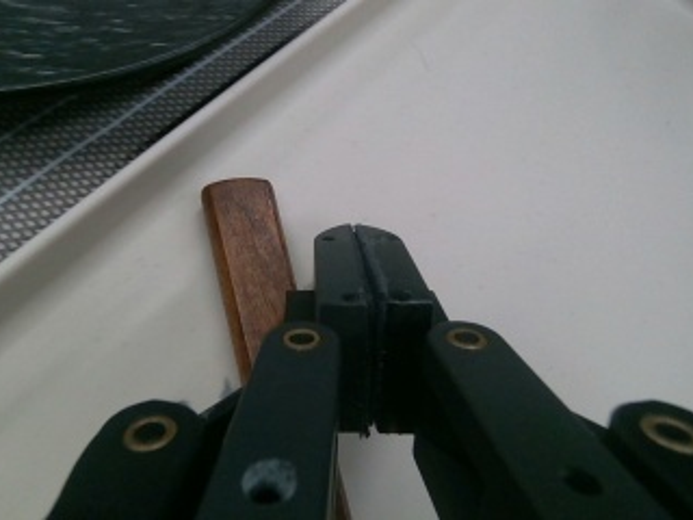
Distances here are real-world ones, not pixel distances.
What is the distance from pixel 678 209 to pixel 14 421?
200 mm

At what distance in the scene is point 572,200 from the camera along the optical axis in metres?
0.153

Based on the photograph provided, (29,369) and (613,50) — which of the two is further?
(613,50)

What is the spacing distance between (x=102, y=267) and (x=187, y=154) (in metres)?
0.032

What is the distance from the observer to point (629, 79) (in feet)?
0.623

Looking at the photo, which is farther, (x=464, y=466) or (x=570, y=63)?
(x=570, y=63)

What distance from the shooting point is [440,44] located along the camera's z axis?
16.2 cm

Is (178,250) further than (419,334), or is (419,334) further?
(178,250)

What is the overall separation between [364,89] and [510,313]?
0.077 m

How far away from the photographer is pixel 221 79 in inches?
5.16

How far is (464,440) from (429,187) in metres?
0.088

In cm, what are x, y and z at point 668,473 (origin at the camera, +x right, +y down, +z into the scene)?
(3.4, 2.3, 5.3)

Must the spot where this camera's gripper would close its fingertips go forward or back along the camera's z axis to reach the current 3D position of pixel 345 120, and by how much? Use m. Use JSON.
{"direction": "forward", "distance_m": 0.023}

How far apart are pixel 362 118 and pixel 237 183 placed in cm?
4.8

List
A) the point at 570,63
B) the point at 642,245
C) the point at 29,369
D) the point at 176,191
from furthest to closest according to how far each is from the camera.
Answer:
the point at 570,63 > the point at 642,245 > the point at 176,191 > the point at 29,369

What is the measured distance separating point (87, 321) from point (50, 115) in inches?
2.18

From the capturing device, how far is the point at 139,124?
0.117 metres

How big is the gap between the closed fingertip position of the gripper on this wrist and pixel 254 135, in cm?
4.4

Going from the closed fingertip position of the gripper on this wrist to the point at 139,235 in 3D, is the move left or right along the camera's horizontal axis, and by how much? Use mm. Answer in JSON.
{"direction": "left", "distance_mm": 46}

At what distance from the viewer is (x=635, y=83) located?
0.623ft

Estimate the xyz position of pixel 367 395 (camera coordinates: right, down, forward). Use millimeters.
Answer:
(3, 22, 78)

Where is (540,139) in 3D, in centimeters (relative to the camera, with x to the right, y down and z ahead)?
(6.3, -3.9, 16.0)

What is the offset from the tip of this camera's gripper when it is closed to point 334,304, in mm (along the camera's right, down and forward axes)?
(-2, 5, -36)

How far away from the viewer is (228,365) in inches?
3.89

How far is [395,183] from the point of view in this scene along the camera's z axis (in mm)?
133

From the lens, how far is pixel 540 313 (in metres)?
0.132

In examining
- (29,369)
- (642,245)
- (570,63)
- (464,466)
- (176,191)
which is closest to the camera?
(464,466)
